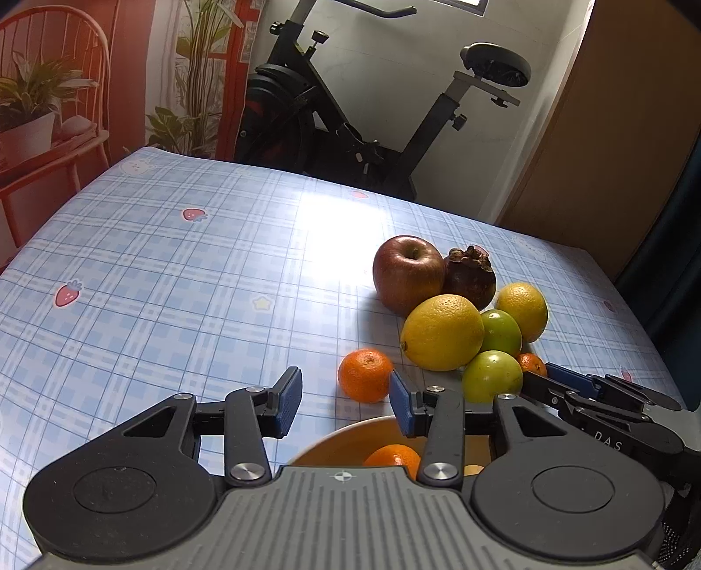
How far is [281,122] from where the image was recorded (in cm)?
99.2

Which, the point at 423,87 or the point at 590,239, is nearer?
the point at 590,239

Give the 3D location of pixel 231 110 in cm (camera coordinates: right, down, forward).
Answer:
(-36.1, -60.4, 88.9)

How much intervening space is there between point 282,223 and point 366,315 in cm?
14.3

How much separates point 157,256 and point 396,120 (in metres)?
1.138

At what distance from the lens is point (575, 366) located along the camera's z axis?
28.8cm

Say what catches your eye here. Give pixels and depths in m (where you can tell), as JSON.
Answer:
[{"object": "wooden panel", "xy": [614, 154]}, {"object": "cream bowl", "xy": [346, 439], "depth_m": 0.165}, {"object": "loose mandarin", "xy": [366, 375], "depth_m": 0.198}]

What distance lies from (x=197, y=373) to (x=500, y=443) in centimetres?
18.5

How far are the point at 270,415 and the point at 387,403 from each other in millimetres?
136

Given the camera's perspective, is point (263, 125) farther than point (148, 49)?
Yes

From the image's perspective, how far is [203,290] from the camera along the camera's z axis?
249 mm

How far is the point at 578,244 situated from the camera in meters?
0.565

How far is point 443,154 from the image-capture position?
1.132 m

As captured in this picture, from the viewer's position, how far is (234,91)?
33.33 inches

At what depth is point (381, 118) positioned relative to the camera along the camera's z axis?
113.7 cm

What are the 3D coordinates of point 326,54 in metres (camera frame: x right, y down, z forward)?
(-0.068, -0.973, 1.048)

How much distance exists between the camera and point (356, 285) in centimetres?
29.8
